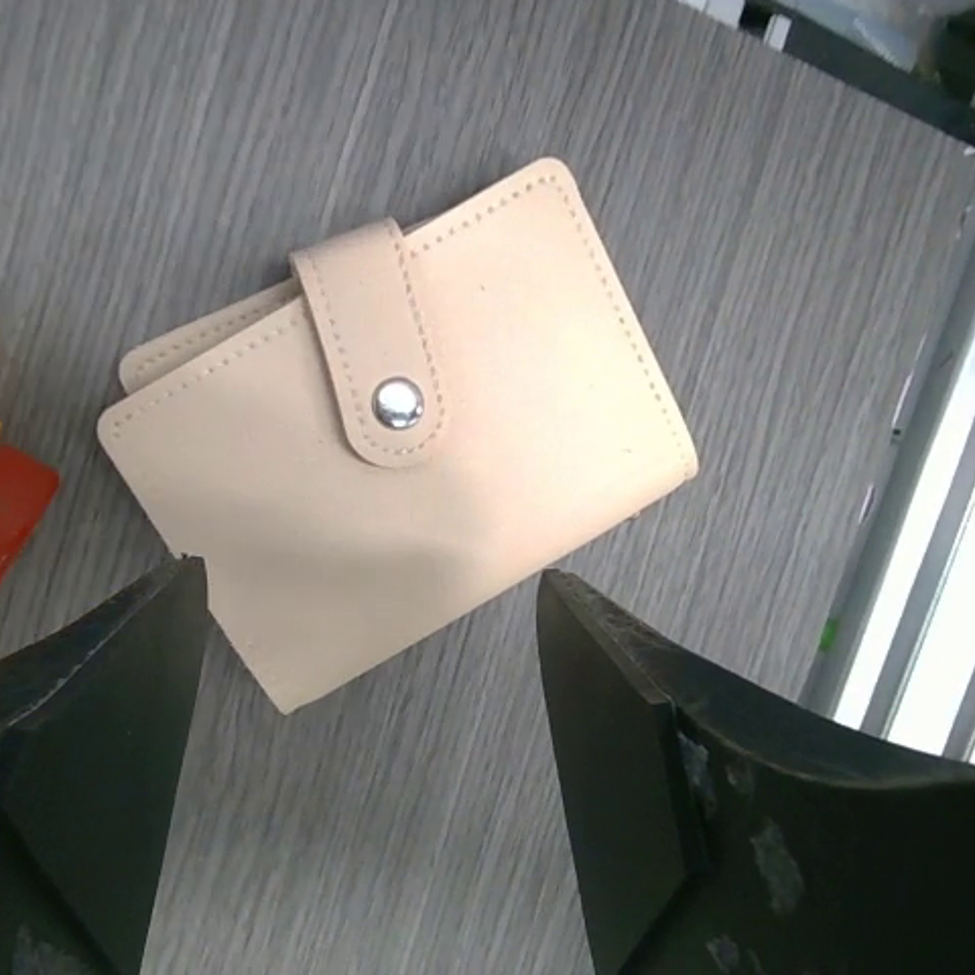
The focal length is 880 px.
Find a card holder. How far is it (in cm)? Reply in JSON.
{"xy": [391, 431], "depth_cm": 17.3}
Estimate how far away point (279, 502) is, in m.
0.174
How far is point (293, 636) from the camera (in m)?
0.181
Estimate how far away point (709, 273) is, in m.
0.206
